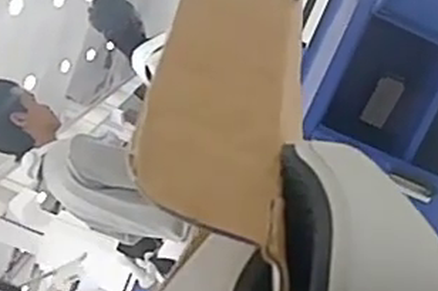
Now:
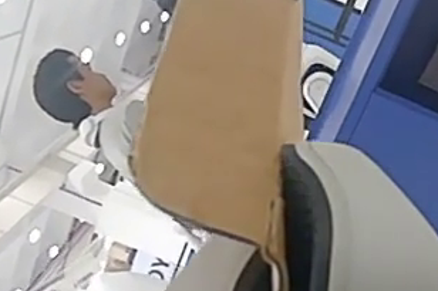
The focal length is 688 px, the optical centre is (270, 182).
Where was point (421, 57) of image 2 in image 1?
[362, 94]
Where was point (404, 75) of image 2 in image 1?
[345, 112]
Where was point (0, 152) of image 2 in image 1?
out of view
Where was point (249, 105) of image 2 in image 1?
moved
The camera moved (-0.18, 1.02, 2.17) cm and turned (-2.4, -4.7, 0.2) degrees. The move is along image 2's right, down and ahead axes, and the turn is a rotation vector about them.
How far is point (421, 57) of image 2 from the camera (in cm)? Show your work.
Same point in image 1: (362, 94)
Lens distortion: small
With the camera's turn undone = (362, 94) rotated by (2.4, 4.7, -0.2) degrees = (421, 63)
Disparity in y = 63 - 57 = 6 px, too small to triangulate
Depth by eye ≈ 146.1 cm
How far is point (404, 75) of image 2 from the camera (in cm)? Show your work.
Same point in image 1: (345, 112)
Lens distortion: small
With the camera's turn undone = (345, 112) rotated by (2.4, 4.7, -0.2) degrees = (403, 81)
Disparity in y = 81 - 75 = 6 px, too small to triangulate
Depth by eye ≈ 148.7 cm
